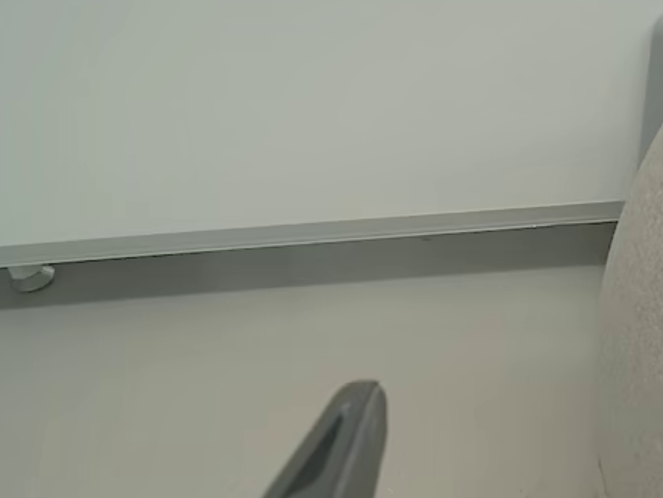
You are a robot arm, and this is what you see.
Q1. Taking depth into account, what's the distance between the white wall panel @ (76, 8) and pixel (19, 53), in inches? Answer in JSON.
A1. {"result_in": 2.2}

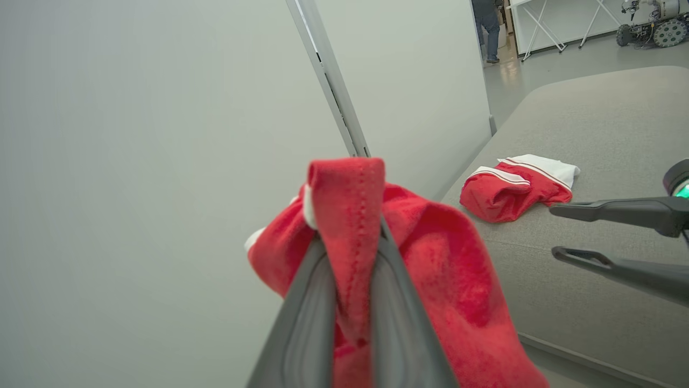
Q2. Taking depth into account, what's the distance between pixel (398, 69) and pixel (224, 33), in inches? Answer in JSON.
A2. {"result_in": 23.2}

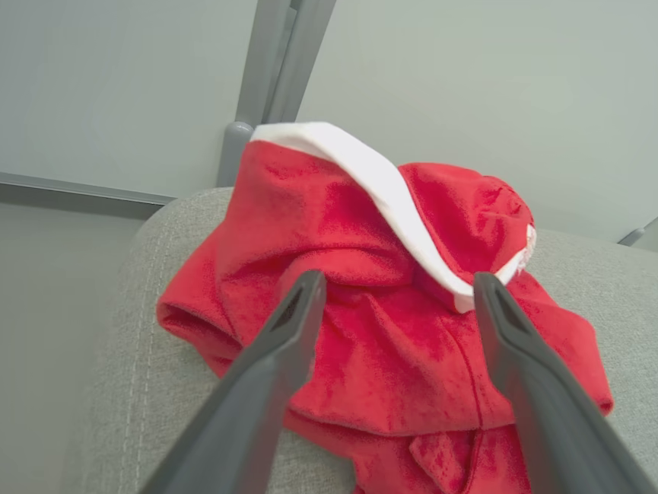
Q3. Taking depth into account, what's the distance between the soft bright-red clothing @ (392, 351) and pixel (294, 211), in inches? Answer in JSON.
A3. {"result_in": 2.5}

